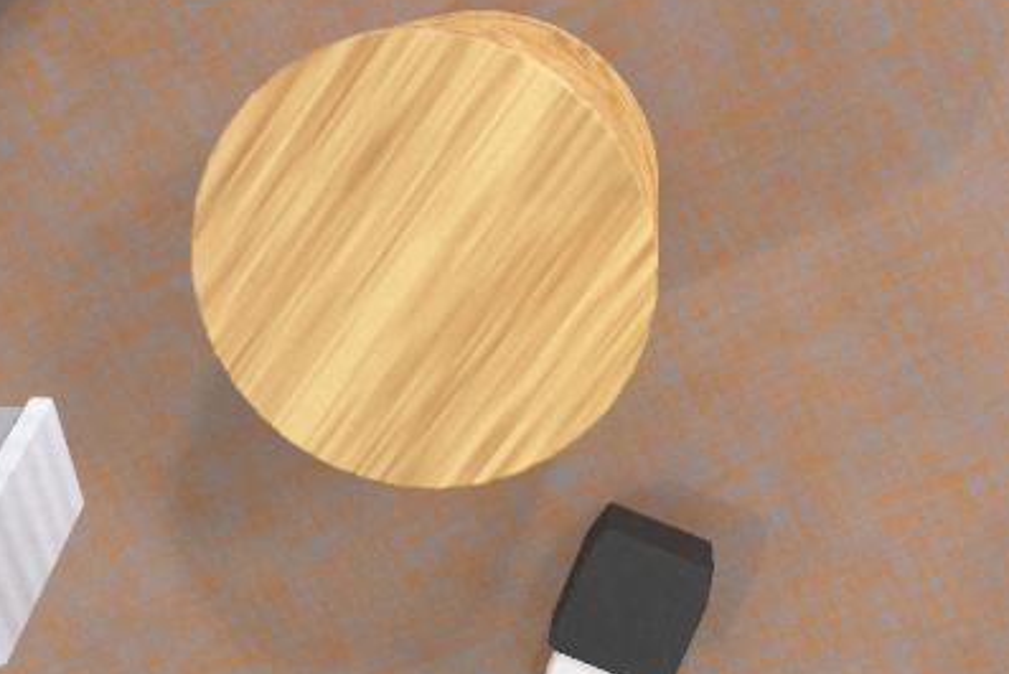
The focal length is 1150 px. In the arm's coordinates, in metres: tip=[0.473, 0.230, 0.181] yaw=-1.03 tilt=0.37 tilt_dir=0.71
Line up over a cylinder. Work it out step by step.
Cylinder: at (433, 247)
Spot straight below the gripper: (681, 223)
Error right in the picture ≈ -0.029 m
Error up in the picture ≈ 0.008 m (as if seen from straight overhead; perspective puts the point's pixel below the landing spot)
Picture right, in the arm's axes = (cos(yaw), sin(yaw)) = (cos(-1.03), sin(-1.03)) = (0.515, -0.857)
Picture up, in the arm's axes = (-sin(yaw), cos(yaw)) = (0.857, 0.515)
Move = error right × picture right + error up × picture up = -0.029 × (0.515, -0.857) + 0.008 × (0.857, 0.515) = (-0.008, 0.029) m
New position = tip + move = (0.473, 0.230) + (-0.008, 0.029) = (0.465, 0.259) m
Length of the move = √((-0.008)² + 0.029²) = 0.030 m
Lined up before moving (within 0.02 m)? 0.030 ≥ 0.02, so no
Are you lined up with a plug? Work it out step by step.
Plug: at (629, 611)
Spot straight below the gripper: (681, 223)
Error right in the picture ≈ -0.008 m
Error up in the picture ≈ -0.060 m
Picture right, in the arm's axes = (cos(yaw), sin(yaw)) = (cos(-1.03), sin(-1.03)) = (0.515, -0.857)
Picture up, in the arm's axes = (-sin(yaw), cos(yaw)) = (0.857, 0.515)
Move = error right × picture right + error up × picture up = -0.008 × (0.515, -0.857) + (-0.060) × (0.857, 0.515) = (-0.056, -0.024) m
New position = tip + move = (0.473, 0.230) + (-0.056, -0.024) = (0.417, 0.206) m
Length of the move = √((-0.056)² + (-0.024)²) = 0.061 m
Lined up (within 0.02 m)? 0.061 ≥ 0.02, so no
